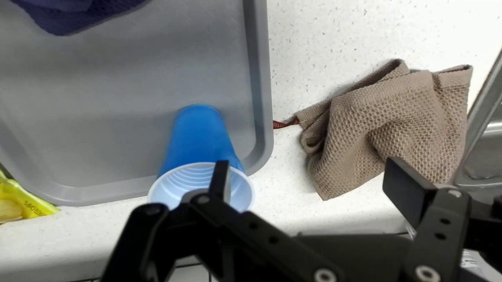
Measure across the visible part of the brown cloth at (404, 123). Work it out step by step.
Real size ~ 21.7 cm
Edge pixels: (299, 138), (467, 115)
Size in pixels = sqrt((467 - 299)**2 + (138 - 115)**2) = 170 px
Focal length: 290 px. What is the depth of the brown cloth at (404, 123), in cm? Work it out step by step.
Depth = focal length * real size / size in pixels = 290 * 21.7 / 170 = 37.0 cm
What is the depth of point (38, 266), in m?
0.460
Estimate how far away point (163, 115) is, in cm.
32.8
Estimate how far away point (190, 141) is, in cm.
25.8
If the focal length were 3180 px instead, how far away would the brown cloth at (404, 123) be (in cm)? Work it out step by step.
Depth = focal length * real size / size in pixels = 3180 * 21.7 / 170 = 405.9 cm
